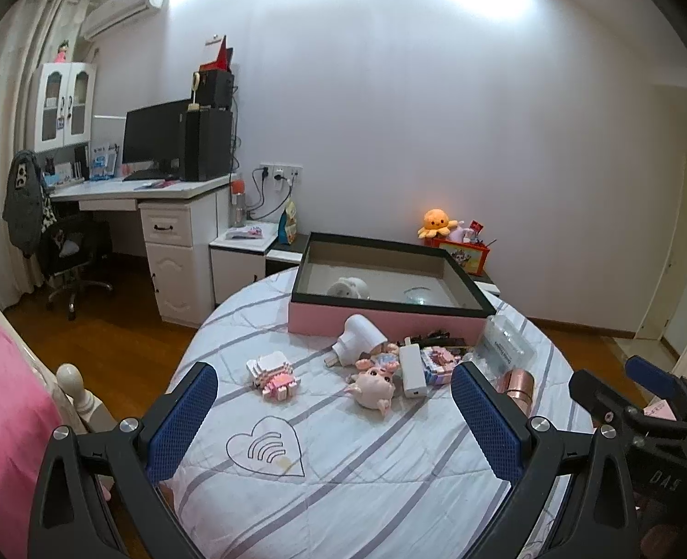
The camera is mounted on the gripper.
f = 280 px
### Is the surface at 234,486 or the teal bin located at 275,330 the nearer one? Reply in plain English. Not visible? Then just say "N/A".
N/A

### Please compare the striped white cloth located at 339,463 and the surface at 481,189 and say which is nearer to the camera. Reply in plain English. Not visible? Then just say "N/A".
The striped white cloth located at 339,463 is closest.

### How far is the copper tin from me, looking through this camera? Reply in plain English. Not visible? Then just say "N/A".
246 millimetres from the camera.

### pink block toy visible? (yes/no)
yes

